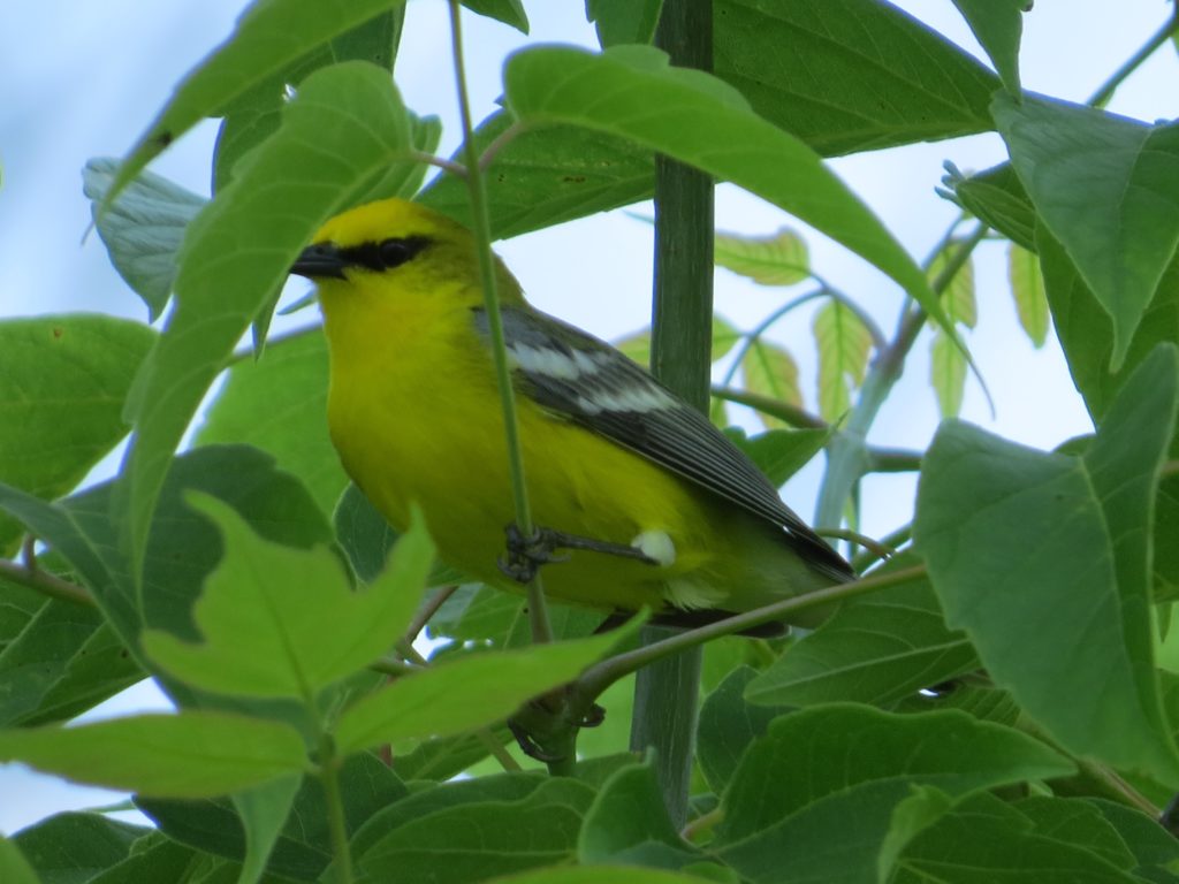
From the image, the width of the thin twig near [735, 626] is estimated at 0.1 in.
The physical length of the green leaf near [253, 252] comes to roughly 3.1 in.
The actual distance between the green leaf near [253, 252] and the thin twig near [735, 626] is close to 4.3 in.
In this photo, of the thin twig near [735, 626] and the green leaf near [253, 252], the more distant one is the thin twig.
